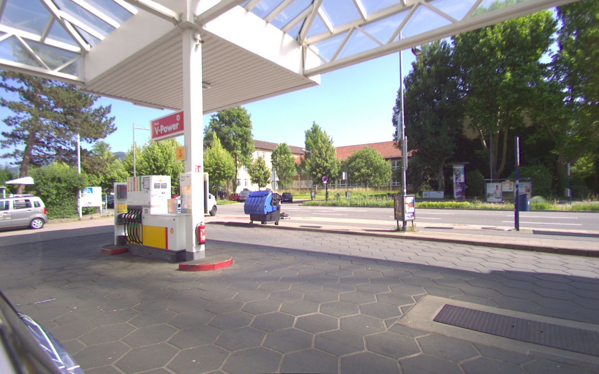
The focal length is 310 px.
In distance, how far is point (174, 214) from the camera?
7.23 m

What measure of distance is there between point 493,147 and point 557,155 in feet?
22.2

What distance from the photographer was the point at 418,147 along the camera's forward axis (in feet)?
128

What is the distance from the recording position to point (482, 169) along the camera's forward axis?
42000mm

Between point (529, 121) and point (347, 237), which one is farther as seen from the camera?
point (529, 121)

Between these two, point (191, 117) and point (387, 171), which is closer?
point (191, 117)

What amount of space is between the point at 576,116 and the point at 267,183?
37301 mm

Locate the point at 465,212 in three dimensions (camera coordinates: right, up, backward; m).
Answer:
(11.76, -1.78, -21.44)

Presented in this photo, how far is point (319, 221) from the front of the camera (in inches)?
684

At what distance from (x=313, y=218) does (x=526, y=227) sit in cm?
1066

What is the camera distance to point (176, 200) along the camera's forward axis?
717 cm

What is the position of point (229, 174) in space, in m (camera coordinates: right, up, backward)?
(-8.31, 1.48, -39.65)

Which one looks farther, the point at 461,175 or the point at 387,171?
the point at 387,171

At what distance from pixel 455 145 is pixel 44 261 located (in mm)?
37347

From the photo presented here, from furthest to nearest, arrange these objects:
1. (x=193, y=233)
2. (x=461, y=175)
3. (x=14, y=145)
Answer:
(x=461, y=175)
(x=14, y=145)
(x=193, y=233)

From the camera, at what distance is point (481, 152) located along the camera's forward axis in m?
37.9

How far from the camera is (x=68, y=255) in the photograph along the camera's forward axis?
845cm

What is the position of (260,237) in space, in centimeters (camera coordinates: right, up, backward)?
(-114, -168, -1039)

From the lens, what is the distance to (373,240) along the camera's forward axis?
9.14 meters

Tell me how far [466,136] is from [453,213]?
2689cm

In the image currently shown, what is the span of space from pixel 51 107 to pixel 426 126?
35.8 meters

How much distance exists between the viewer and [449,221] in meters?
17.0

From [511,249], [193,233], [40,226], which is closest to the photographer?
[193,233]
